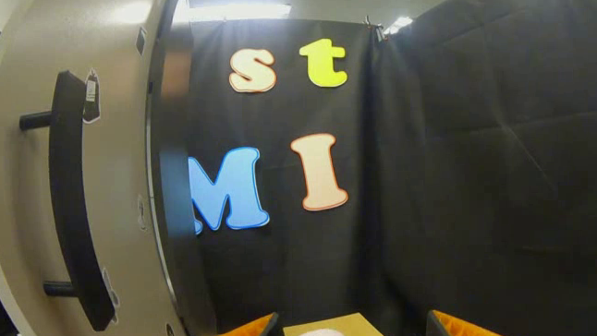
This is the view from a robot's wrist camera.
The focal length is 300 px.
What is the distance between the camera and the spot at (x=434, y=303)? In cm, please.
70.5 centimeters.
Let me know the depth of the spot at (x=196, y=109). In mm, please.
950 millimeters.
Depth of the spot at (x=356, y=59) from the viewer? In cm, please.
112.5 centimeters.
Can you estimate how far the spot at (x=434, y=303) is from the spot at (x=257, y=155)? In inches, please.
30.0 inches.
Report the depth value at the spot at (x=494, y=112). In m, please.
0.639 meters.
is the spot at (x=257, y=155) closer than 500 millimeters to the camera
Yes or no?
No.
